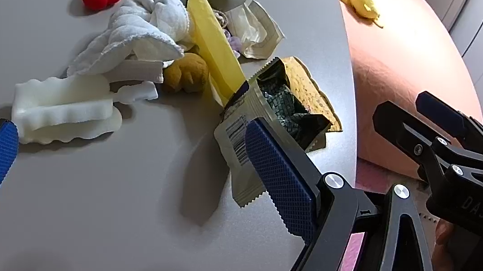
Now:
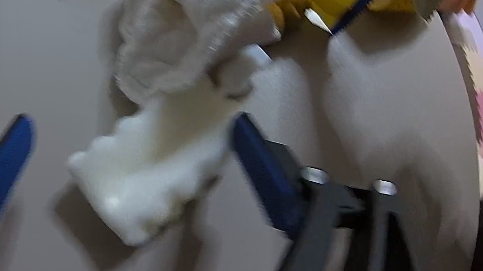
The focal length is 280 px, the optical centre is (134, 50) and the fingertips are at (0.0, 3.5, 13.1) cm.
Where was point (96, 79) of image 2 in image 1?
[60, 64]
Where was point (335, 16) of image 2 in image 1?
[226, 97]
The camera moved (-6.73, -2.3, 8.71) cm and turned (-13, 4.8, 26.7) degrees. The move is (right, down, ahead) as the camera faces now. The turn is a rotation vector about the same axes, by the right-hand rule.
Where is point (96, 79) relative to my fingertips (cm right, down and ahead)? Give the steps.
In image 1: (60, 64)
Lens distortion: small
With the camera's turn undone = (60, 64) rotated by (13, -4.8, -26.7) degrees = (35, 40)
Shift in x = 35 - 96 = -61 px
Pixels from centre = 35 - 134 = -99 px
Depth = (focal length * move right - pixels from centre * move ahead) / shift = (280 * (-6.73) - (-99) * 8.71) / (-61) = (-1884.4 - (-862.29)) / (-61) = -1022.11 / (-61) = 16.8 cm
Right of the camera = (x - centre x) * depth / focal length = (96 - 134) * 16.8 / 280 = -2.3 cm
Down from the camera = (y - centre y) * depth / focal length = (79 - 50) * 16.8 / 280 = 1.7 cm
Offset = (right, down, depth) - fingertips = (-2.3, 1.7, 16.8) - (0.0, 3.5, 13.1) = (-2.3, -1.8, 3.7) cm
Between the fingers? no
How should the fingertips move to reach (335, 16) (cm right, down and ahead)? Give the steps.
In image 1: (226, 97)
Lens distortion: too large to triangulate
Estimated depth ~ 13.8 cm
Right of the camera ~ 12.3 cm
Down from the camera ~ -2.1 cm
Offset = (right, down, depth) - fingertips = (12.3, -2.1, 13.8) - (0.0, 3.5, 13.1) = (12.3, -5.6, 0.7) cm
Between the fingers? no
